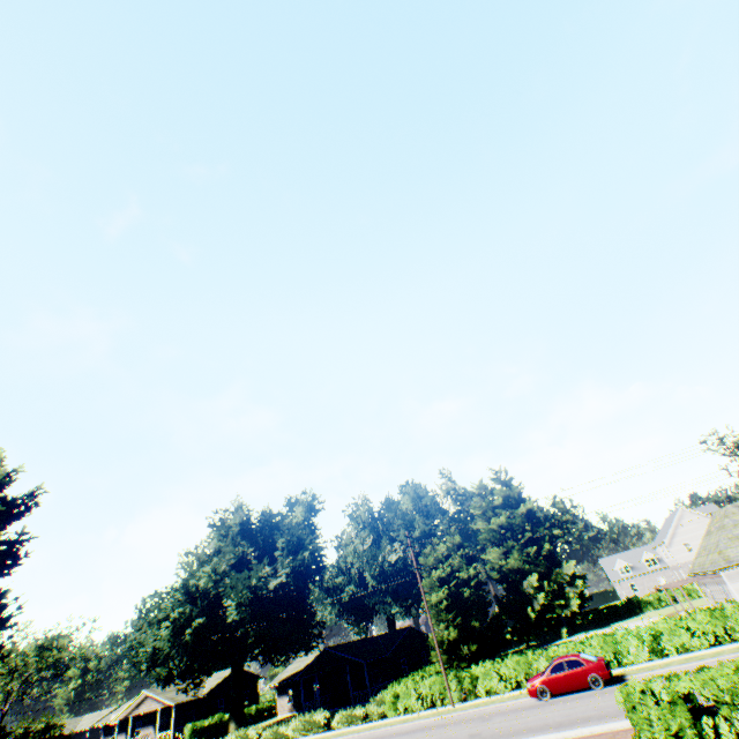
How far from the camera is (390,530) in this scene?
6581cm

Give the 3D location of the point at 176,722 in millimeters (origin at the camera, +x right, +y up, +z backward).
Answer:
(-26041, -47496, -49750)

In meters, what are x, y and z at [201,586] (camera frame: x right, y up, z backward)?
(-18.53, -23.88, -40.75)

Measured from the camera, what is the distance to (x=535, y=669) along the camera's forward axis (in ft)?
84.0

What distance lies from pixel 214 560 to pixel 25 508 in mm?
31624

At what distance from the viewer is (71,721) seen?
76562 millimetres

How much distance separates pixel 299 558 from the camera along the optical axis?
4162 cm

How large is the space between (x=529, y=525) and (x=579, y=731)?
5010 centimetres

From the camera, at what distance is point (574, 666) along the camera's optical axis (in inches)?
850

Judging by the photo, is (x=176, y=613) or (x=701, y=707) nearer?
(x=701, y=707)

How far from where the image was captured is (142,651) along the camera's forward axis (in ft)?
133

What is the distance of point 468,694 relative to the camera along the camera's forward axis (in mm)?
26422

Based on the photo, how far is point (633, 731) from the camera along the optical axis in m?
12.1

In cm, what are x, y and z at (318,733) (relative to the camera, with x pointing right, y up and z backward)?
(-415, -2941, -2983)

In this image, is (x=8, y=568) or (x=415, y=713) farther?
(x=415, y=713)

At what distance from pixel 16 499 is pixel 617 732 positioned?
26052 mm

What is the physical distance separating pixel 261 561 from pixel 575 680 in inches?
1309

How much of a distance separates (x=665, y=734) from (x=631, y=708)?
3.88 ft

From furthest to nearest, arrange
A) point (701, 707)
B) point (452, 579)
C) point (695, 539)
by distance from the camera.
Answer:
point (695, 539) > point (452, 579) > point (701, 707)

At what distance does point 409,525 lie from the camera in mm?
61969

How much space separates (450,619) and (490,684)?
14.3 meters

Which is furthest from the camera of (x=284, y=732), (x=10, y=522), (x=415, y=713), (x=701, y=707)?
(x=284, y=732)

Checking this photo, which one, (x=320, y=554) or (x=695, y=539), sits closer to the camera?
(x=320, y=554)
